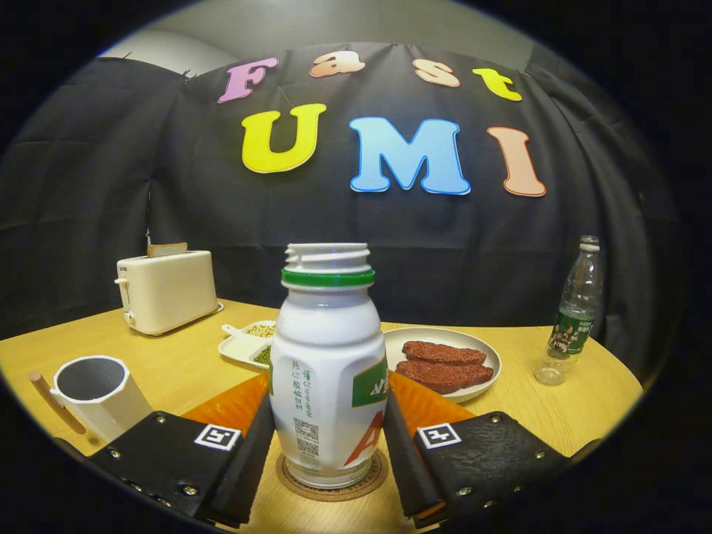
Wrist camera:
Give an estimate of the distance between the wooden table at (185, 363) and the small white dish at (244, 343). I need it in m. Just the number.
=> 0.107
what depth is the small white dish at (244, 343) at
I need it in m. Just the number.
=> 0.341
Depth-wise, the wooden table at (185, 363) or the surface at (486, 162): which comes first?
=> wooden table at (185, 363)
Say which is nearer to the lens: the surface at (405, 296) or the plate at (491, 355).
=> plate at (491, 355)
